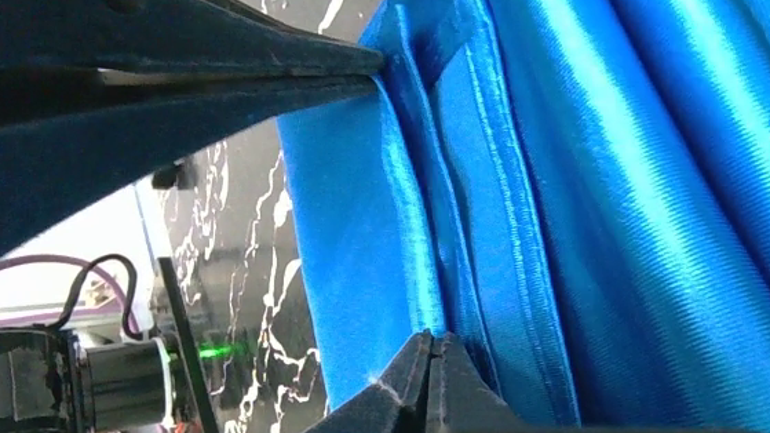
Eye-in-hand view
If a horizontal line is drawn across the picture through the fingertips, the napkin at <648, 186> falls above it.
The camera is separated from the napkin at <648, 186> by 3.8 inches.
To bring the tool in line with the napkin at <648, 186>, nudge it right.
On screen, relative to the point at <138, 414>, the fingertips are higher.
